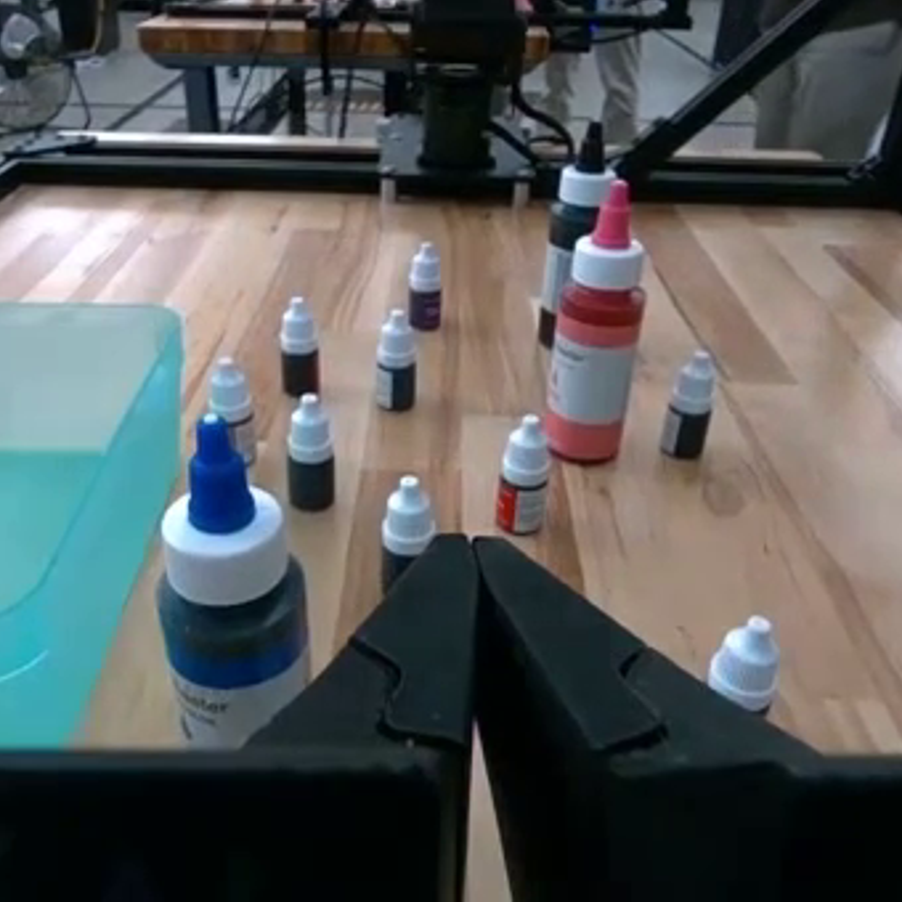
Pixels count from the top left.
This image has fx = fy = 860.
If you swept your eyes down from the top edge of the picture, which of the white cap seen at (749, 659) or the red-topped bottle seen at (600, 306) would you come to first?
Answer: the red-topped bottle
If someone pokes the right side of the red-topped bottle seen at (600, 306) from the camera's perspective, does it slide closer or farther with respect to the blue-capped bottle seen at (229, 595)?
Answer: closer
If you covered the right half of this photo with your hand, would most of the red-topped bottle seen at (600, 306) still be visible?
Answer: no
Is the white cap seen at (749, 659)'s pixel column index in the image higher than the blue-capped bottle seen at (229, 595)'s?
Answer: yes
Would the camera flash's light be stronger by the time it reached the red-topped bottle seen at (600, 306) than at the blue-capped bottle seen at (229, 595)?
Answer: no
